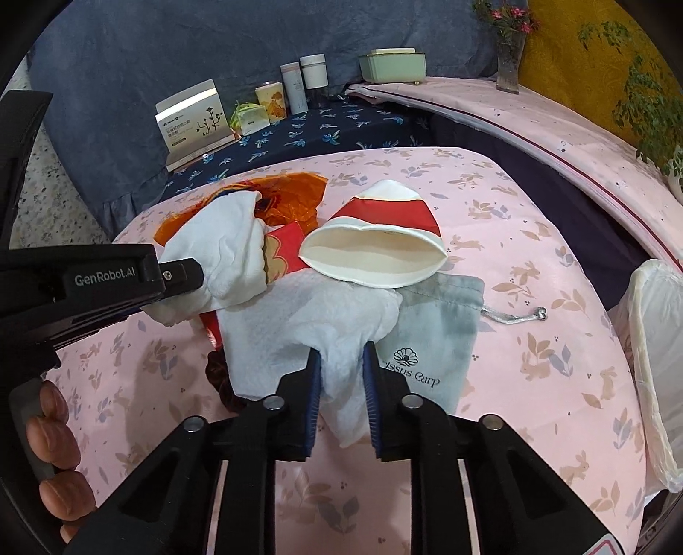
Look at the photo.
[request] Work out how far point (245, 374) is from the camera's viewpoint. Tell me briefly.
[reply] Roughly 12.1 centimeters.
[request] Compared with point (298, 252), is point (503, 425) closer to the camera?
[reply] Yes.
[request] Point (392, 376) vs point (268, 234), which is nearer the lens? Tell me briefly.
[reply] Closer: point (392, 376)
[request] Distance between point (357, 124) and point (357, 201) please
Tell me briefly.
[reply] About 49.8 centimeters apart.
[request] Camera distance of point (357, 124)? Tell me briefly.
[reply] Close to 55.6 centimeters.
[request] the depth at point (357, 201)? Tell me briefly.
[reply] 18.6 centimeters, roughly.
